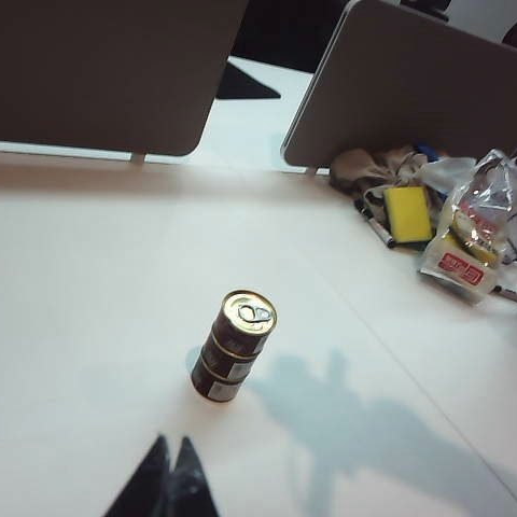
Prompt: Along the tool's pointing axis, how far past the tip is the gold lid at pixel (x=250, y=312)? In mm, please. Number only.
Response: 309

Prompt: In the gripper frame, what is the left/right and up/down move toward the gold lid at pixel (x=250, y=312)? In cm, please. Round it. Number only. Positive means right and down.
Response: [3, 18]

